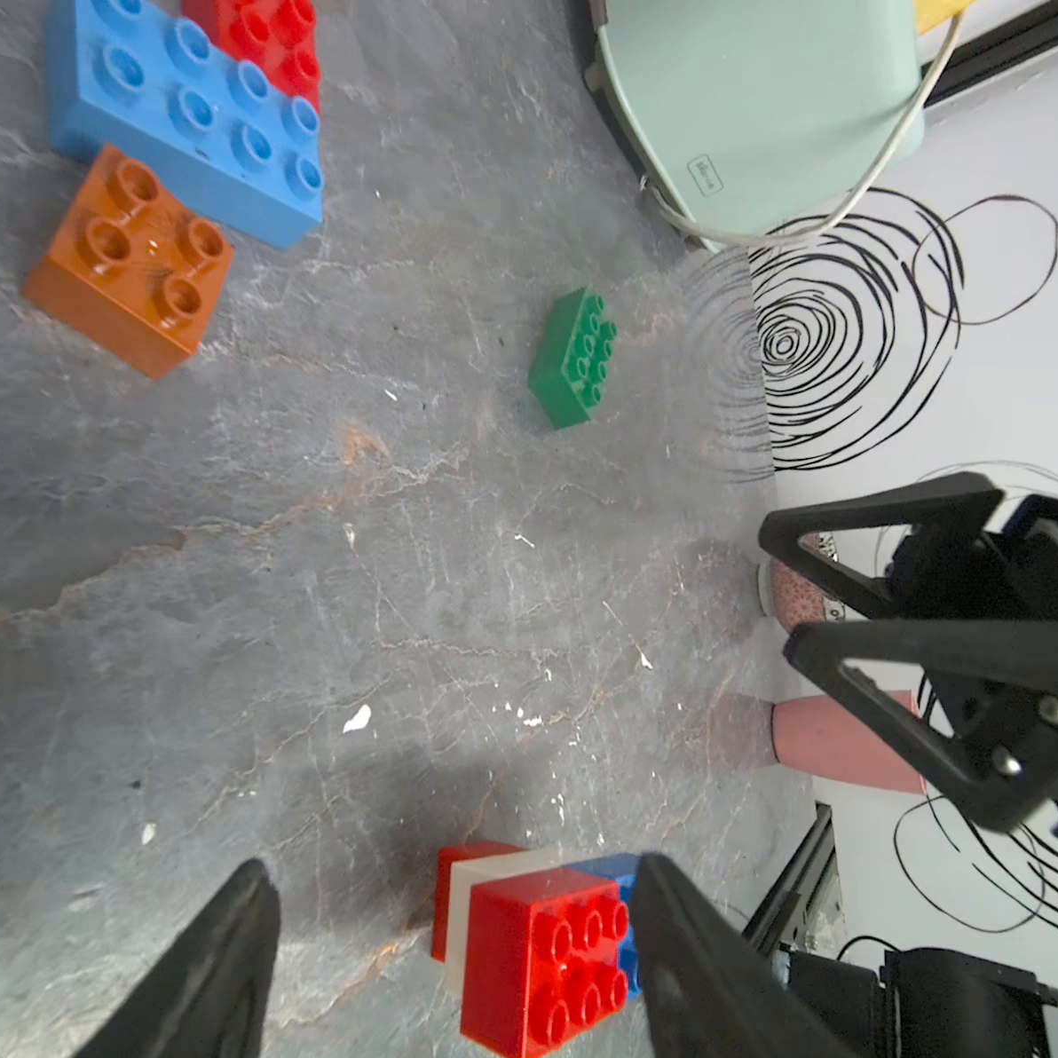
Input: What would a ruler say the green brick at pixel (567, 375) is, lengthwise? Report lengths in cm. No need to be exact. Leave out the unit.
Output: 7
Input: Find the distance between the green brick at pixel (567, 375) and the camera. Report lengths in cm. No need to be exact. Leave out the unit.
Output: 28
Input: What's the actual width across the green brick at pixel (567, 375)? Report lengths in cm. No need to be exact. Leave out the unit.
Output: 4
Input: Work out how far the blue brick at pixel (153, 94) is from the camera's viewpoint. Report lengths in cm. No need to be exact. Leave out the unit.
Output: 14
